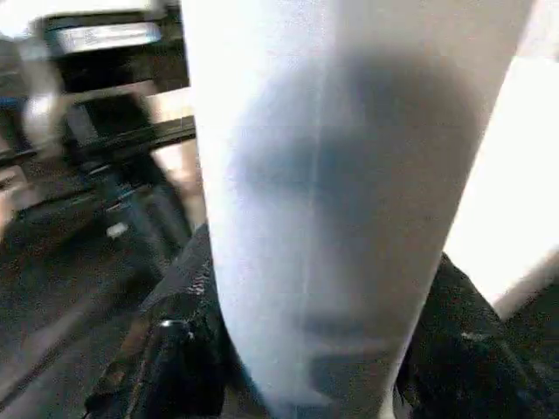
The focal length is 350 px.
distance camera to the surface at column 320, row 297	5.5 cm
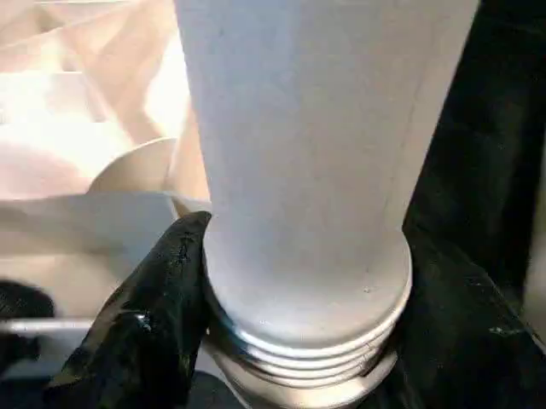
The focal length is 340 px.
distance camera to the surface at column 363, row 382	7.6 cm
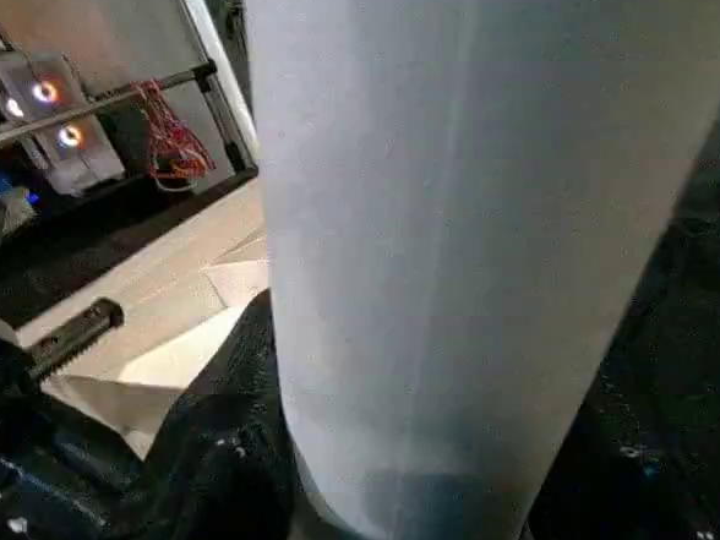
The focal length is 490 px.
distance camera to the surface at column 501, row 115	3.9 cm
